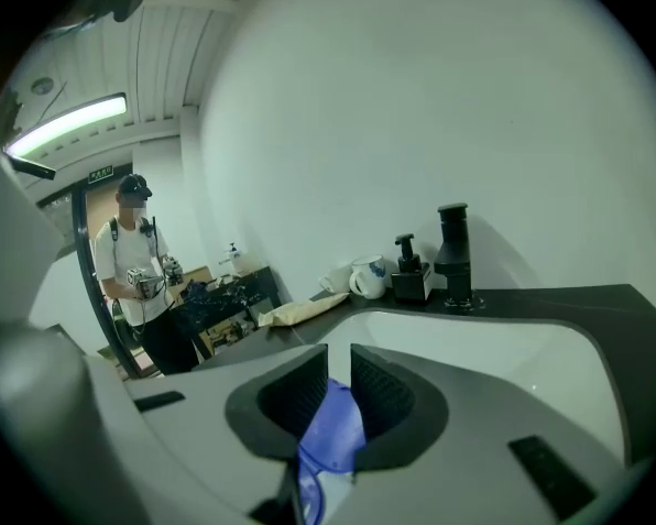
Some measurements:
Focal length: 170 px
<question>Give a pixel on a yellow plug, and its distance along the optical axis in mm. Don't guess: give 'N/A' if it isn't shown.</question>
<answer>N/A</answer>
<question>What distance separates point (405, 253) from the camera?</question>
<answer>312 mm</answer>
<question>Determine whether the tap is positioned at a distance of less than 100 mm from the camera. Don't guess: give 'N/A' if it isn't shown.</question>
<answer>nope</answer>
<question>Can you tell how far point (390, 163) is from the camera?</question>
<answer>304 mm</answer>
